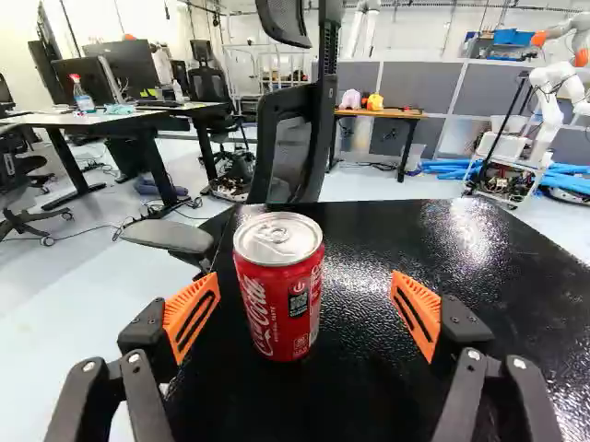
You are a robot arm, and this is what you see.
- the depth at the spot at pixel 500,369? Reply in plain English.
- 10 cm, roughly.
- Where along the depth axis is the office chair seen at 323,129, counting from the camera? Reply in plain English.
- The office chair seen at 323,129 sits about 55 cm away.
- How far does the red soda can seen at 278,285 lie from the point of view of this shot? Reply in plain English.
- The red soda can seen at 278,285 sits about 13 cm away.
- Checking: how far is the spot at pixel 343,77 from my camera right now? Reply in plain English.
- 260 cm or so.
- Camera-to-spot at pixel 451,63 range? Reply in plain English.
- 223 cm or so.
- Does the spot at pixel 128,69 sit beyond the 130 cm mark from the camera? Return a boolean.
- true
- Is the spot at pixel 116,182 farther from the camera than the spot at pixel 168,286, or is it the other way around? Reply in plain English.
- That's the spot at pixel 116,182.
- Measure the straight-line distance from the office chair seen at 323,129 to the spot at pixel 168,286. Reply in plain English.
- About 127 cm apart.
